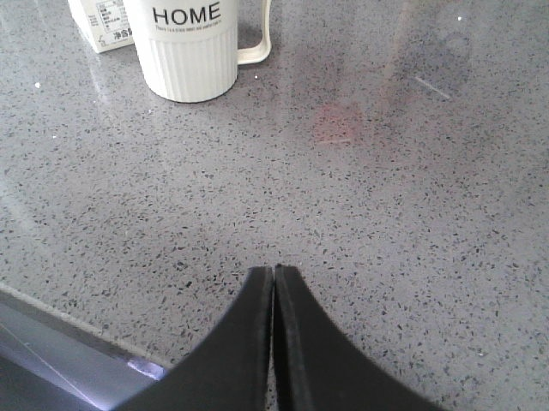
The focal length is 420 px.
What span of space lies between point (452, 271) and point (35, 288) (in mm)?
233

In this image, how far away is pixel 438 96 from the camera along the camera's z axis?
350 millimetres

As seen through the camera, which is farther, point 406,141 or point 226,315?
point 406,141

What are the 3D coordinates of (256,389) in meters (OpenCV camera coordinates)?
(-0.002, 0.028, 0.061)

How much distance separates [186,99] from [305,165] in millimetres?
108

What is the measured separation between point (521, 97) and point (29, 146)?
38.2 centimetres

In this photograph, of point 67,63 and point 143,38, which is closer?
point 143,38

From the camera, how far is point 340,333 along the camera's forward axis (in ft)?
0.264

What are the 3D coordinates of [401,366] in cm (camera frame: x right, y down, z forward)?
(6.4, 8.4, 20.9)

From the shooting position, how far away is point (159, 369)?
210mm

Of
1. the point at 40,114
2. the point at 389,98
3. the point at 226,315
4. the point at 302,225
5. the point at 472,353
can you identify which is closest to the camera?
the point at 226,315

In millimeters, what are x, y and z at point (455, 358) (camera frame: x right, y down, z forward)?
(92, 82, 214)

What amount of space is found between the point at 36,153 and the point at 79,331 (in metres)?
0.136

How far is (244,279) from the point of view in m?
0.237

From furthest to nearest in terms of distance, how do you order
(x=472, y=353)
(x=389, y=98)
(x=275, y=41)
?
(x=275, y=41) → (x=389, y=98) → (x=472, y=353)

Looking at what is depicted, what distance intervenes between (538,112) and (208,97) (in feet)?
0.866

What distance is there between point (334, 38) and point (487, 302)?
27.2cm

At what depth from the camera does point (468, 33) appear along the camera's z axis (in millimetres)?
412

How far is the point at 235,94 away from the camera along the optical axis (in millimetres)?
339

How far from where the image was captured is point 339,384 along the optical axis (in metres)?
0.062

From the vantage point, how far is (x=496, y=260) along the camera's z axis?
0.826 feet

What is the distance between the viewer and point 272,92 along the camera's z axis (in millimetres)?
344

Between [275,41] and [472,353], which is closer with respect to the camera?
[472,353]
